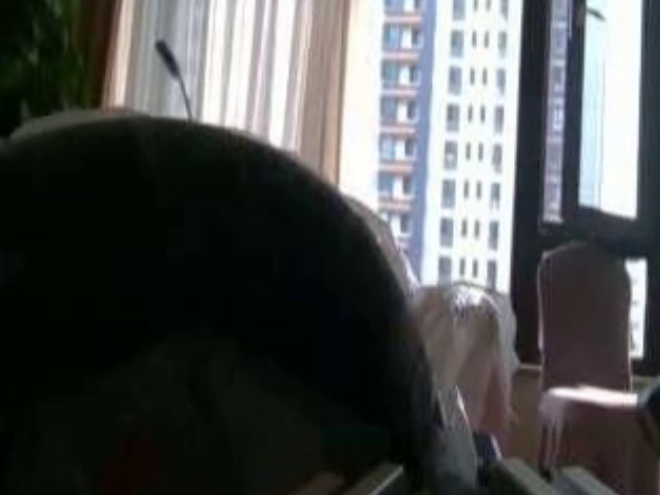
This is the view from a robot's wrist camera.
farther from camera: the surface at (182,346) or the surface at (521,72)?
surface at (521,72)

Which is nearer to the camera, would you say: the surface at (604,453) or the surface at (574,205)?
surface at (604,453)

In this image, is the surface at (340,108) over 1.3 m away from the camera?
yes

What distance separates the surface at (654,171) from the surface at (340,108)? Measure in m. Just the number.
1.47

